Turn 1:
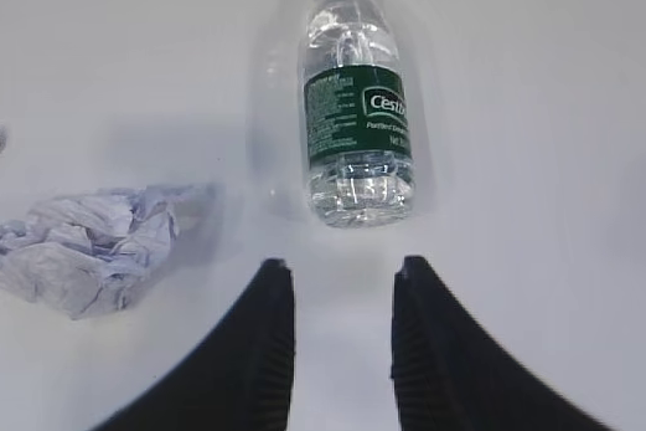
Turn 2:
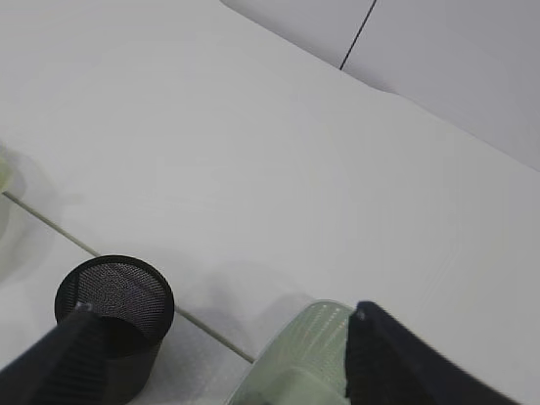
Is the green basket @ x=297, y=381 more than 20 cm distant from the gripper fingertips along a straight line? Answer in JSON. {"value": true}
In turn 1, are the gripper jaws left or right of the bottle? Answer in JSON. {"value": "left"}
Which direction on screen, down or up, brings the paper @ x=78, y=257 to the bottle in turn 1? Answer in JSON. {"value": "up"}
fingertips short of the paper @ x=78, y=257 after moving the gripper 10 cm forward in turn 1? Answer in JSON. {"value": true}
